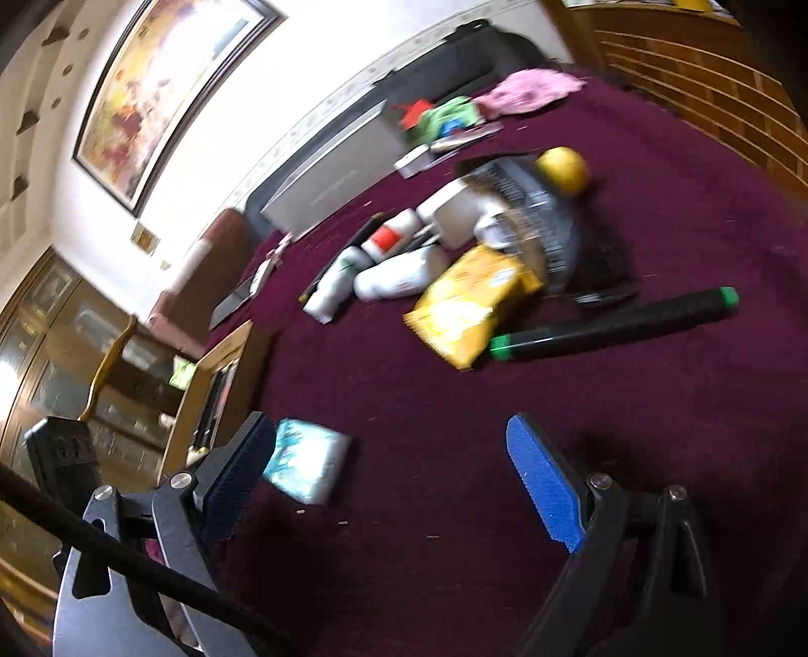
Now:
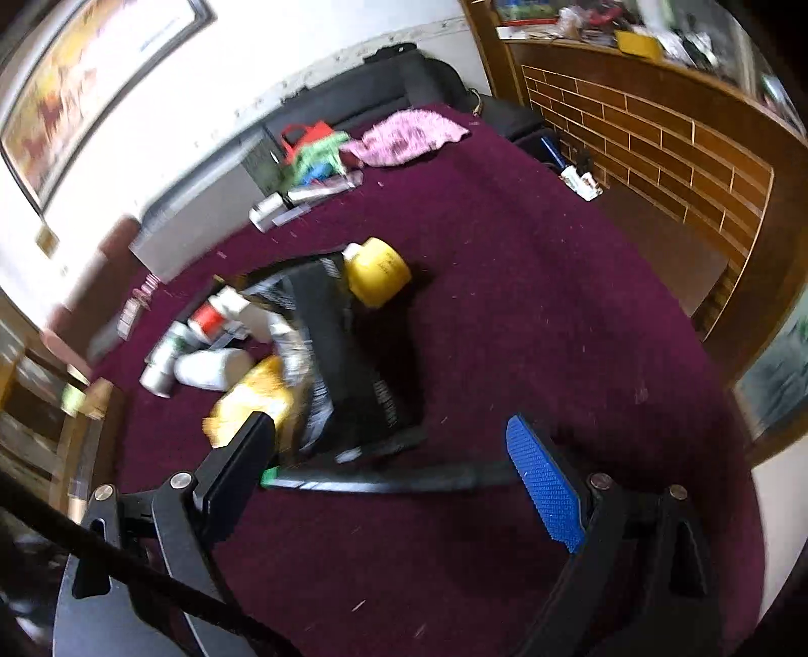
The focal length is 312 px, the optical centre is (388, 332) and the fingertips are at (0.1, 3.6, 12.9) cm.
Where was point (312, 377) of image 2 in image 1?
[541, 239]
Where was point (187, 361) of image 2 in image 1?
[368, 273]
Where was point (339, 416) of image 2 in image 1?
[579, 262]
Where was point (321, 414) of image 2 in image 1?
[564, 262]
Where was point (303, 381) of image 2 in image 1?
[532, 245]
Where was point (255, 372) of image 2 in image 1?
[459, 263]
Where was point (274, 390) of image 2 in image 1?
[494, 265]
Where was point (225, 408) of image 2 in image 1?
[435, 294]
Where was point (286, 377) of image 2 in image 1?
[506, 250]
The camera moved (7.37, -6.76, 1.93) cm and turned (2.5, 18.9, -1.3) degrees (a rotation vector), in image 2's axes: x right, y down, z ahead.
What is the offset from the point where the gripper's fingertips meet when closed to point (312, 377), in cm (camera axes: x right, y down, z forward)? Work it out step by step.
Match in image 1: (541, 239)
Lens distortion: too large to triangulate
Depth ≈ 14.7 cm
Right of the camera = (x - centre x) · depth / focal length = (312 - 388) · 14.7 / 312 = -3.6 cm
Down from the camera = (y - centre y) · depth / focal length = (377 - 332) · 14.7 / 312 = 2.1 cm
Offset = (right, down, depth) - fingertips = (-3.6, 2.1, 14.7) - (0.1, 3.6, 12.9) = (-3.7, -1.5, 1.8) cm
Between the fingers? no
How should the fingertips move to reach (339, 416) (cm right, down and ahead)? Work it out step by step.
Match in image 1: (579, 262)
Lens distortion: too large to triangulate
Depth ≈ 14.2 cm
Right of the camera ≈ -2.3 cm
Down from the camera ≈ 4.0 cm
Offset = (right, down, depth) - fingertips = (-2.3, 4.0, 14.2) - (0.1, 3.6, 12.9) = (-2.4, 0.4, 1.3) cm
Between the fingers? maybe
